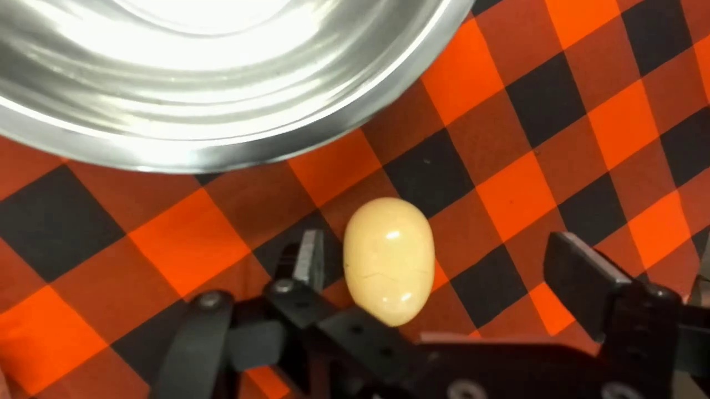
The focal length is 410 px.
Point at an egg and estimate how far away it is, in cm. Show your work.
Location: (388, 243)
Endpoints: (344, 262), (435, 262)
Apparent size = 435 − 344 = 91 px
Real size ≈ 4.2 cm
Distance = focal length × real size ÷ apparent size = 410 × 4.2 ÷ 91 = 18.9 cm
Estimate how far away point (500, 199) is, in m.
0.234
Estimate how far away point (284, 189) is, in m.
0.202
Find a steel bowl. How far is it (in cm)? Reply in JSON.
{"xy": [181, 61], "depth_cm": 16.3}
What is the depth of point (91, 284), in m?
0.189
